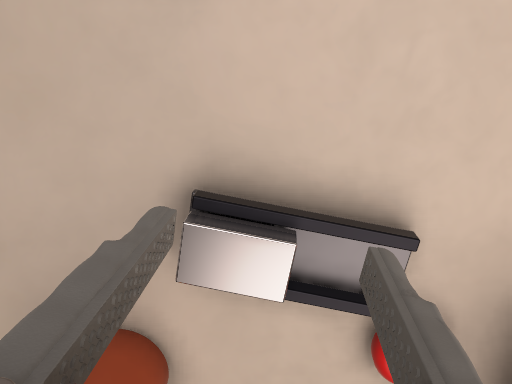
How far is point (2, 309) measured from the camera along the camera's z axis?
41.3 cm

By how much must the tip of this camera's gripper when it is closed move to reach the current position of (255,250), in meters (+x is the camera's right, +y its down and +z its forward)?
(-0.006, 0.023, 0.136)

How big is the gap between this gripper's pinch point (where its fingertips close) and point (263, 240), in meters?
0.134

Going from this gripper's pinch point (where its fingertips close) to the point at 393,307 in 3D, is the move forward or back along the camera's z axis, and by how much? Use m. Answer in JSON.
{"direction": "back", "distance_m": 0.043}

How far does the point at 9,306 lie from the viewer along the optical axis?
1.349 ft

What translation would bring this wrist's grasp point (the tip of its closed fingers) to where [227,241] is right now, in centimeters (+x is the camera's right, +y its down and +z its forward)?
(-2.8, 1.6, 13.5)

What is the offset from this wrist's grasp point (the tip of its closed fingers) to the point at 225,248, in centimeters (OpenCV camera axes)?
(-2.9, 2.1, 13.7)

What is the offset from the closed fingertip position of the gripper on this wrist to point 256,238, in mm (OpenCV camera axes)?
(-5, 13, 133)

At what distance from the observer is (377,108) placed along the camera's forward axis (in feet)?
1.064

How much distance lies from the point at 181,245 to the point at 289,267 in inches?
3.39

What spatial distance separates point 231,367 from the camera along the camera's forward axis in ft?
1.355

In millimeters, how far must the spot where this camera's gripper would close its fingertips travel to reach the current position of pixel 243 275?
150

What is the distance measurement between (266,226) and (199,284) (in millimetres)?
71

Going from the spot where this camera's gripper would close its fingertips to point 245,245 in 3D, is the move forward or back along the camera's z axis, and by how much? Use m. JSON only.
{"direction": "forward", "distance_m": 0.135}

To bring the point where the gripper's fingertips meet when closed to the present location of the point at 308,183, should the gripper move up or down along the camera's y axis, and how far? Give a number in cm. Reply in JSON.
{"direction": "up", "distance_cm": 3.0}

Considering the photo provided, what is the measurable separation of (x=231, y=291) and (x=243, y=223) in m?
0.055

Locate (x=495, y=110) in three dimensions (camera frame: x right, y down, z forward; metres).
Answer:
(0.194, -0.066, 0.318)

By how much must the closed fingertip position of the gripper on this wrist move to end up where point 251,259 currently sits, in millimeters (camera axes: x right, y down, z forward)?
(-9, 30, 138)

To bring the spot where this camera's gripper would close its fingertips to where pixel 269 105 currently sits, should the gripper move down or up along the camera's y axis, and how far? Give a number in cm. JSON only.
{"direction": "up", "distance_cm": 9.6}

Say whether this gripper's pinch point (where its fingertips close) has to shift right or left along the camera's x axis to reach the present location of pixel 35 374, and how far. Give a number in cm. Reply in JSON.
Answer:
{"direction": "left", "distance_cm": 4.8}
